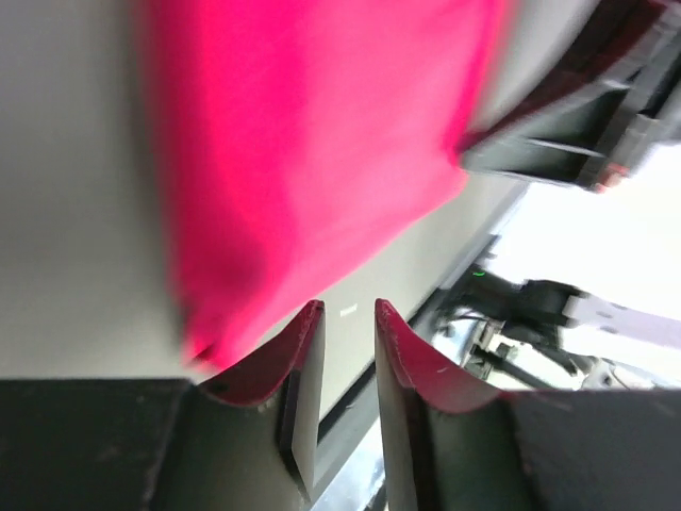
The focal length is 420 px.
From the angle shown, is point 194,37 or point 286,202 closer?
point 194,37

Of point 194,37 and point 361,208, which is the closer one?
point 194,37

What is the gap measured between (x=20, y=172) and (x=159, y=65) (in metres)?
0.039

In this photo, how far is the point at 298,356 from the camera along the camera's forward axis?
0.306ft

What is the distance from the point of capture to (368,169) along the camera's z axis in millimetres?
196

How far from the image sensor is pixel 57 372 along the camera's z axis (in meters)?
0.115

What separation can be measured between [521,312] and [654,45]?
381 millimetres

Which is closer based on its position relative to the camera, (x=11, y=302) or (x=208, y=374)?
(x=11, y=302)

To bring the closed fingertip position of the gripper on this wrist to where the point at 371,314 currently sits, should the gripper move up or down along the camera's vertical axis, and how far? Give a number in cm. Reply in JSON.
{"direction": "down", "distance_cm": 2.8}

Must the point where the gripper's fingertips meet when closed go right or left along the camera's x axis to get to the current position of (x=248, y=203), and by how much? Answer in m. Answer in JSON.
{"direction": "left", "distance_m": 0.034}

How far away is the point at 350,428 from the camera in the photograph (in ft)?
1.440

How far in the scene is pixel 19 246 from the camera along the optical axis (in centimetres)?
9.2

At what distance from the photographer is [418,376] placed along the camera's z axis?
80mm

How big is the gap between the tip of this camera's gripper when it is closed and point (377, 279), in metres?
0.156

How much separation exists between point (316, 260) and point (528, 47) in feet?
0.947

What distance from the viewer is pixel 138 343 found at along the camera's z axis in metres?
0.136

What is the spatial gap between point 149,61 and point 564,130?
9.00 inches

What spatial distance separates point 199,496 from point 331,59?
13.5cm

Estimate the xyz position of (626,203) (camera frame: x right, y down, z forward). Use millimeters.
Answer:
(481, -90, 706)

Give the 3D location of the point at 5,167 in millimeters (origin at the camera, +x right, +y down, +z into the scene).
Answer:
(-69, -18, 83)

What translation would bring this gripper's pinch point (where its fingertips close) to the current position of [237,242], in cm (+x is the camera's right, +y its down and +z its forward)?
(-3.9, -2.4, -0.4)

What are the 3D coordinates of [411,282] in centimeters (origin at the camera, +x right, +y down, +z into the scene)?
(6.1, 2.5, 39.1)

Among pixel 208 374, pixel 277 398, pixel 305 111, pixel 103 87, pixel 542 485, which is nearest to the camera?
pixel 542 485

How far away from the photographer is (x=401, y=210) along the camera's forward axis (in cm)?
26.3

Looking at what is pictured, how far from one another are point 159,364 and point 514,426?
0.476 feet

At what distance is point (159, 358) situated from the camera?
0.148 meters

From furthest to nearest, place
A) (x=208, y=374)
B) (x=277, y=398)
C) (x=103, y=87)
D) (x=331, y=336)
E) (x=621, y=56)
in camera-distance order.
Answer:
(x=331, y=336) → (x=621, y=56) → (x=208, y=374) → (x=103, y=87) → (x=277, y=398)
